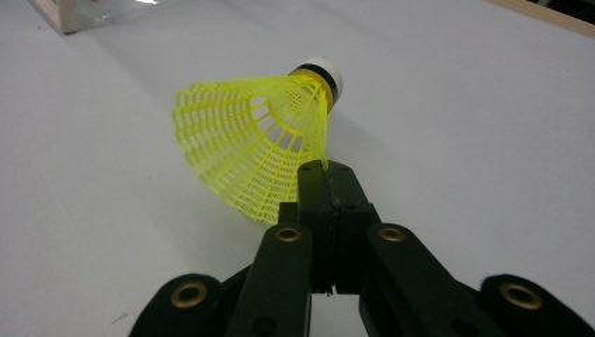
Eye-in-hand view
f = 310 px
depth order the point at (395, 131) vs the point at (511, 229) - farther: The point at (395, 131).
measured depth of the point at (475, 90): 21 cm.
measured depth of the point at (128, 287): 13 cm.
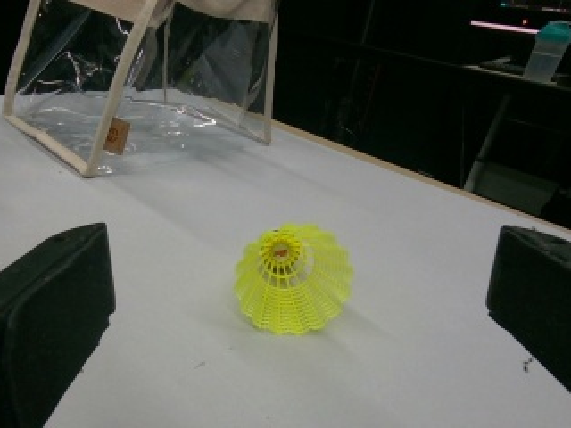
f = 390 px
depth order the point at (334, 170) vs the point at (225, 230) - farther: The point at (334, 170).
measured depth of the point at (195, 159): 43 cm.
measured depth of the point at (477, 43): 147 cm.
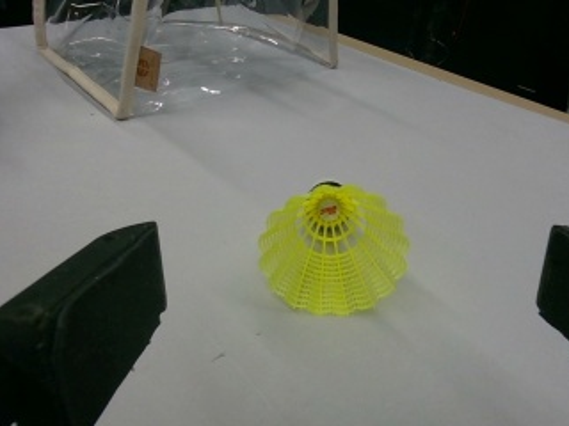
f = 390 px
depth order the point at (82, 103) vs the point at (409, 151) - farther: The point at (82, 103).
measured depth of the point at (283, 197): 25 cm.
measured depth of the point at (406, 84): 41 cm.
